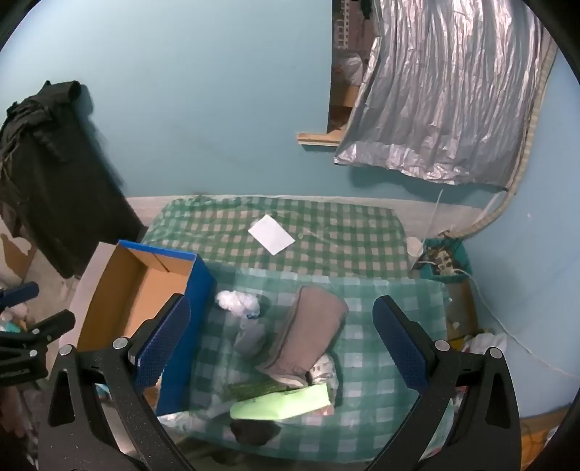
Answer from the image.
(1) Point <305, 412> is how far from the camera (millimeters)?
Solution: around 270 millimeters
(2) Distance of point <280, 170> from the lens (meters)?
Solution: around 0.901 meters
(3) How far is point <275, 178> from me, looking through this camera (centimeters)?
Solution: around 94.3 centimeters
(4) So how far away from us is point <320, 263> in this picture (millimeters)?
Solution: around 869 millimeters
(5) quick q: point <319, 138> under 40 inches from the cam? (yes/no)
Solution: yes
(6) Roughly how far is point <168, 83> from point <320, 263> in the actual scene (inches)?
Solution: around 35.4 inches
